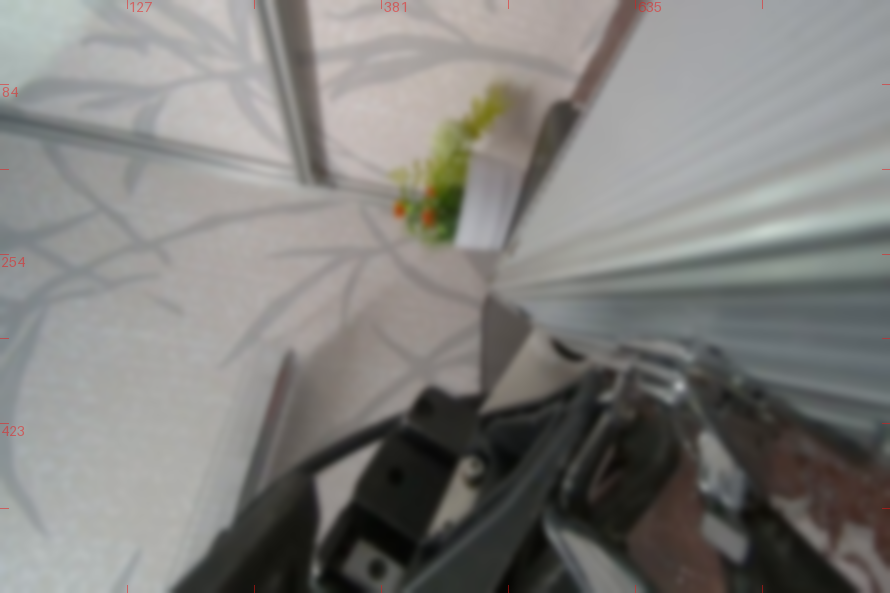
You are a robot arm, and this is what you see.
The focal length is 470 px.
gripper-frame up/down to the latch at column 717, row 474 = 1 centimetre up.
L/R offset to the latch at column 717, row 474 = 4 centimetres to the right.
